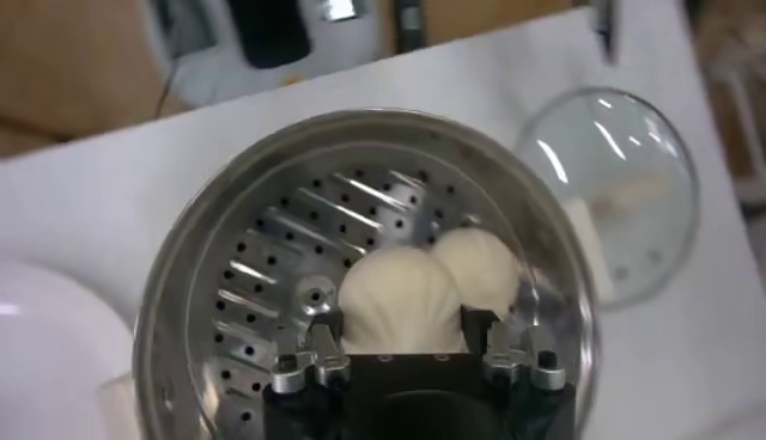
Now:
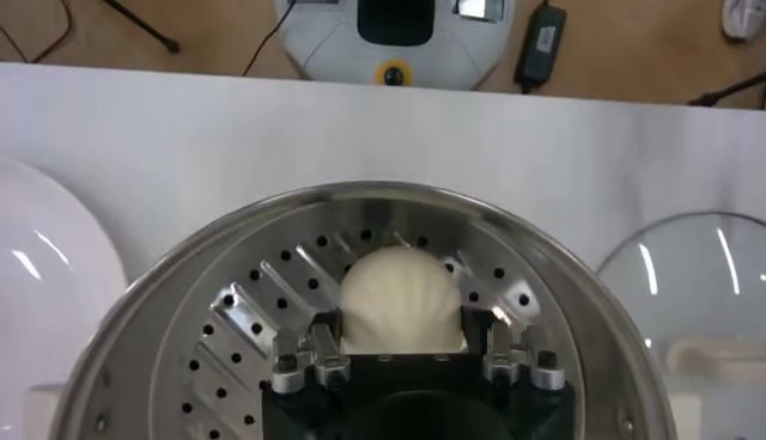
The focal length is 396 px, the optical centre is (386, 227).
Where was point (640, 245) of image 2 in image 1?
[539, 142]
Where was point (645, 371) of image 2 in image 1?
[538, 187]
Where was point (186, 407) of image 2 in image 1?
[225, 375]
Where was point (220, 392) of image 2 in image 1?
[249, 353]
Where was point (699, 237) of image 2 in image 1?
[575, 120]
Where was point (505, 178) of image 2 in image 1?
hidden
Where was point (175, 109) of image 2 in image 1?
[114, 165]
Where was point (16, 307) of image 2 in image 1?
[29, 393]
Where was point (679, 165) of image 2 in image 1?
[538, 68]
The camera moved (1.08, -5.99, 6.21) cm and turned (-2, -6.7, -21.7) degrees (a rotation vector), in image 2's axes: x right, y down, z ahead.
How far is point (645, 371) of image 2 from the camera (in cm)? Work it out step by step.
Match in image 1: (538, 187)
Lens distortion: small
With the camera's turn undone = (538, 187) rotated by (2, 6.7, 21.7) degrees = (600, 242)
Disparity in y = 242 - 371 = -129 px
Pixels from centre = 242 - 227 = 15 px
Depth = (focal length * move down - pixels from centre * move ahead) / disparity = (396 * (-5.99) - 15 * 6.21) / (-129) = (-2372.04 - 93.15) / (-129) = -2465.19 / (-129) = 19.1 cm
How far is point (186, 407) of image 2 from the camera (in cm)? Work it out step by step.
Match in image 1: (225, 375)
Lens distortion: small
With the camera's turn undone = (225, 375) rotated by (2, 6.7, 21.7) degrees = (239, 296)
Disparity in y = 296 - 407 = -111 px
Pixels from centre = 296 - 227 = 69 px
Depth = (focal length * move down - pixels from centre * move ahead) / disparity = (396 * (-5.99) - 69 * 6.21) / (-111) = (-2372.04 - 428.49) / (-111) = -2800.53 / (-111) = 25.2 cm
